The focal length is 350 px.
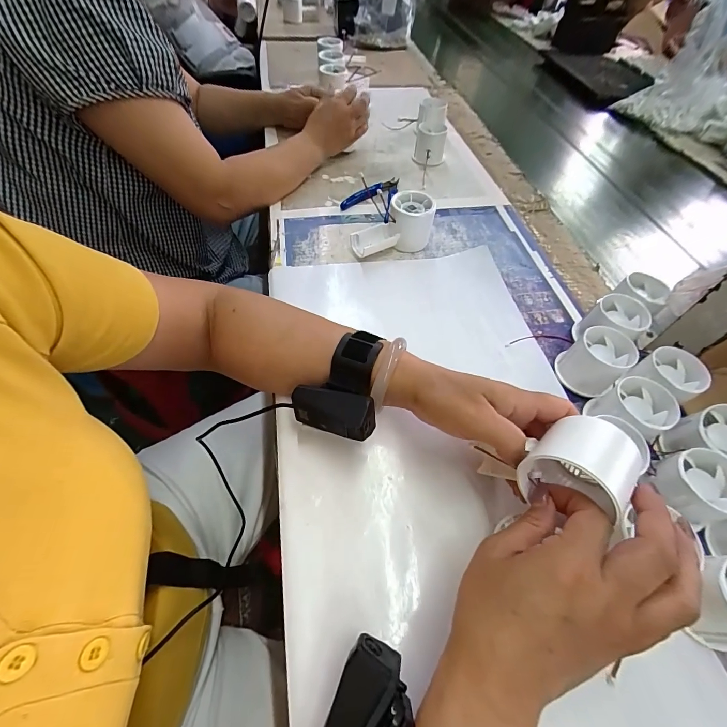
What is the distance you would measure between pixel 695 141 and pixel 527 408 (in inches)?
36.80

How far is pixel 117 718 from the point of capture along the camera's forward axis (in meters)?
0.175

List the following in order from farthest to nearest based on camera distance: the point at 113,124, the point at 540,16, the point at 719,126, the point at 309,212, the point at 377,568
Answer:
the point at 540,16, the point at 719,126, the point at 309,212, the point at 113,124, the point at 377,568

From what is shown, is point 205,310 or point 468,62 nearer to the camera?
point 205,310

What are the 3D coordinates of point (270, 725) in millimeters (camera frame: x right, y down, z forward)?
(-83, 321, 312)

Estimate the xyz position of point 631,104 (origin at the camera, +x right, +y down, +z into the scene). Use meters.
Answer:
(0.616, -0.594, 0.807)

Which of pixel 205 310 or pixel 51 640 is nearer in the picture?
pixel 51 640

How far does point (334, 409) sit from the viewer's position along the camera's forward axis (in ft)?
0.905

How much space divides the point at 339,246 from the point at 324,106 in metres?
0.254

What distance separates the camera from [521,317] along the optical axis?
0.425m

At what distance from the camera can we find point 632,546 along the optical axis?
188 mm

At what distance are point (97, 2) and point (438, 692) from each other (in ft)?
2.015

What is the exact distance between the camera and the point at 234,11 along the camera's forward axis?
1.076 m

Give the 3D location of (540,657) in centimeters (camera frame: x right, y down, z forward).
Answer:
(8.5, 14.1, 16.9)

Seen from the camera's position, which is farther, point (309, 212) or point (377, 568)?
point (309, 212)

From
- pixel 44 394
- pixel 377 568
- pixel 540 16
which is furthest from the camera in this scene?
pixel 540 16

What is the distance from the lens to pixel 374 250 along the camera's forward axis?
1.517 feet

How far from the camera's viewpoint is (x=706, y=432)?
30.1 cm

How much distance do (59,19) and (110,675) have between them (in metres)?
0.544

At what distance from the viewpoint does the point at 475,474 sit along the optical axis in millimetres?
308

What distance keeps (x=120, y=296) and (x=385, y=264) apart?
0.306m

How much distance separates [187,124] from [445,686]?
0.574m

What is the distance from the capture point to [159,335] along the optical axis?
11.58 inches
